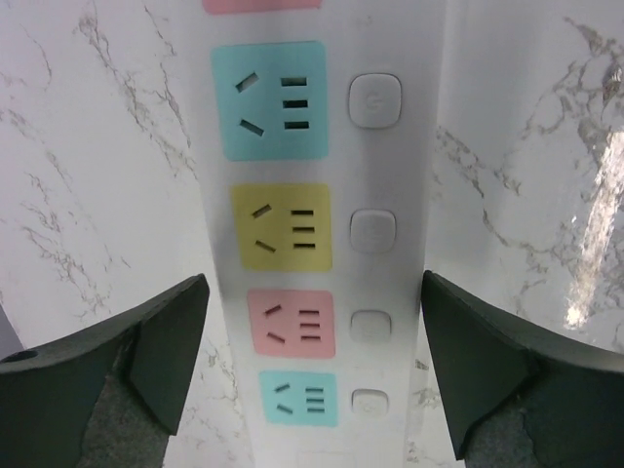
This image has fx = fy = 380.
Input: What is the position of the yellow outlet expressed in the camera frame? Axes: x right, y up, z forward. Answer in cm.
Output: (-1.1, 0.5, 12.6)
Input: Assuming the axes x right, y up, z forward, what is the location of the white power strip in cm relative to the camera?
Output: (-0.1, 3.7, 11.0)
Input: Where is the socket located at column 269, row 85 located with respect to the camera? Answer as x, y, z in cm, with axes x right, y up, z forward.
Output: (-1.4, 4.3, 10.9)
